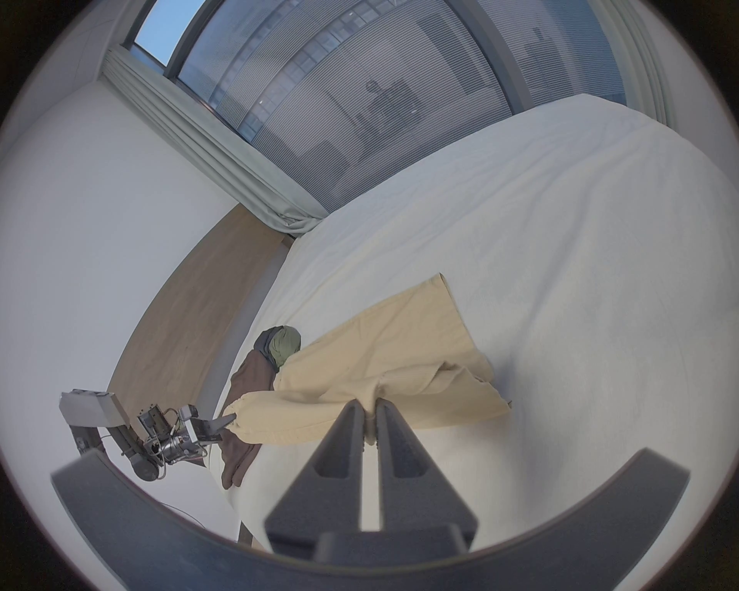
I'd like the distance from the camera to pixel <241, 321>.
=> 95.4 centimeters
If I'm looking through this camera, how far away is pixel <495, 408>?
=> 17.3 centimeters
Does the gap between the lens and pixel <522, 434> exceed 7 centimeters?
=> yes
Distance of pixel <365, 124> from camera < 200 centimeters?
=> yes
